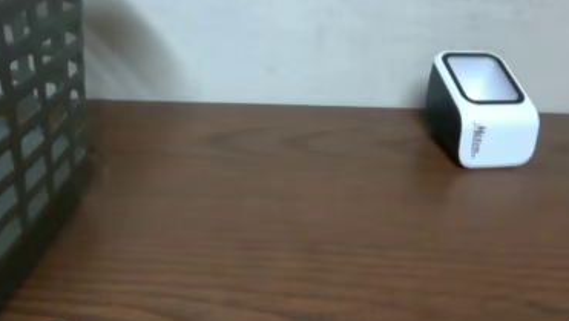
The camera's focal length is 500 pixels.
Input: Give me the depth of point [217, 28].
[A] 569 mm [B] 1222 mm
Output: [A] 569 mm
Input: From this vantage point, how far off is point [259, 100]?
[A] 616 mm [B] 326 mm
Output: [A] 616 mm
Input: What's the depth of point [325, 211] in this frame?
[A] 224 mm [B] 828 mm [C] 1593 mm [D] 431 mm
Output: [D] 431 mm
